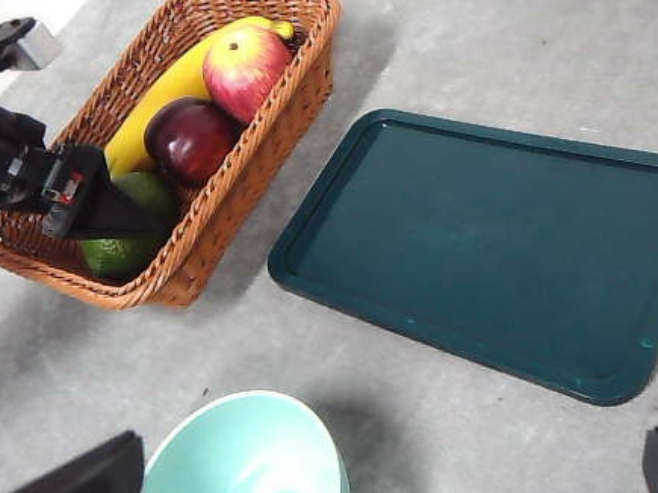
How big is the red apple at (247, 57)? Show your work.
True size ≈ 6.9 cm
Endpoints: (216, 104), (268, 27)
Size in the image = √((268 - 216)² + (104 - 27)²) = 93 px
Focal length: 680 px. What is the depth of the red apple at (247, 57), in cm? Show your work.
Distance from the camera = focal length · true size / size in the image = 680 · 6.9 / 93 = 50.5 cm
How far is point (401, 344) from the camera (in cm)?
42.0
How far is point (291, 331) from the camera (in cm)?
45.4
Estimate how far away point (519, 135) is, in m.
0.465
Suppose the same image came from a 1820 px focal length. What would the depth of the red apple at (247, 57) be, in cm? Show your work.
Distance from the camera = focal length · true size / size in the image = 1820 · 6.9 / 93 = 135.0 cm
